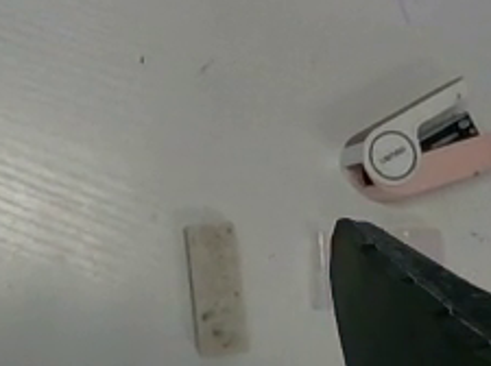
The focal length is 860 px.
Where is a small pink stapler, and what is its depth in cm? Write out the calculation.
Location: (426, 147)
Edges: (396, 111), (440, 186)
Apparent size = √((440 - 396)² + (186 - 111)²) = 87 px
Real size ≈ 3.7 cm
Distance = focal length · real size / apparent size = 860 · 3.7 / 87 = 36.6 cm
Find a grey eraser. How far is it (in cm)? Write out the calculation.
Location: (212, 255)
Edges: (210, 226), (223, 354)
Apparent size = √((223 - 210)² + (354 - 226)²) = 129 px
Real size ≈ 5.3 cm
Distance = focal length · real size / apparent size = 860 · 5.3 / 129 = 35.3 cm
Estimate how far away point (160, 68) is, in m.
0.379
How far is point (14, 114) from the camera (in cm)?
37.0
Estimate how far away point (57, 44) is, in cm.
37.7
